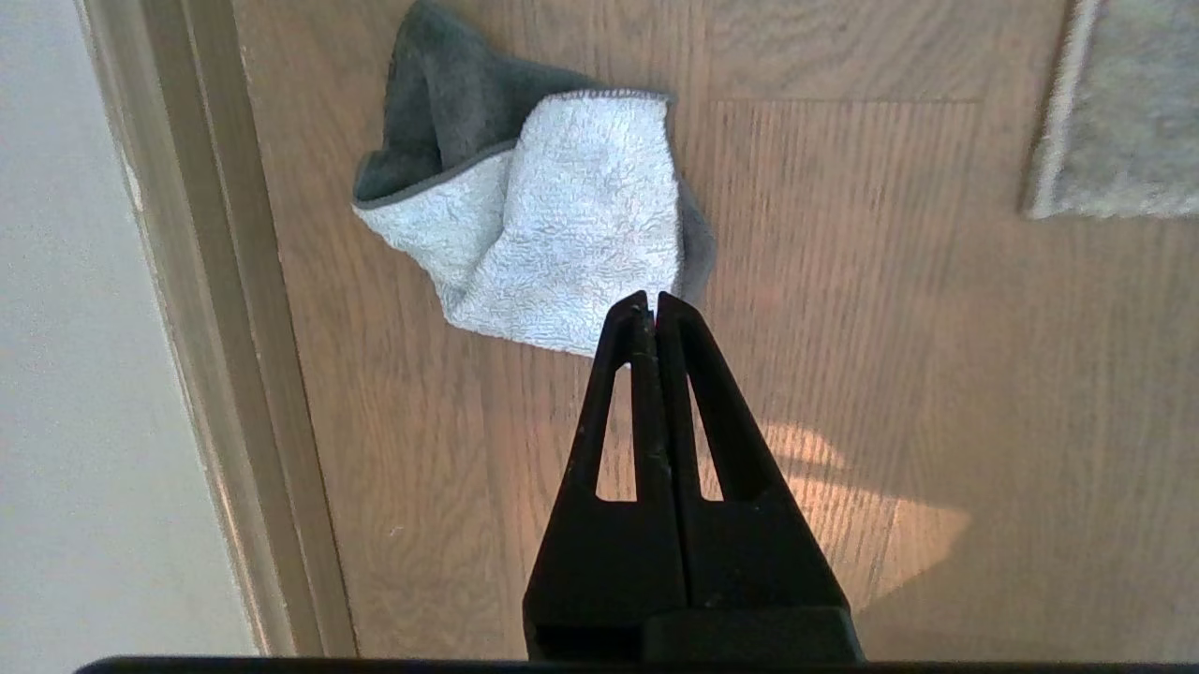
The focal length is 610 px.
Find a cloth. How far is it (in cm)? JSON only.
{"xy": [518, 185], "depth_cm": 28.7}
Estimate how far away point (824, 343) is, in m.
0.330
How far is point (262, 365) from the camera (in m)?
0.336
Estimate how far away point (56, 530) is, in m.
0.241
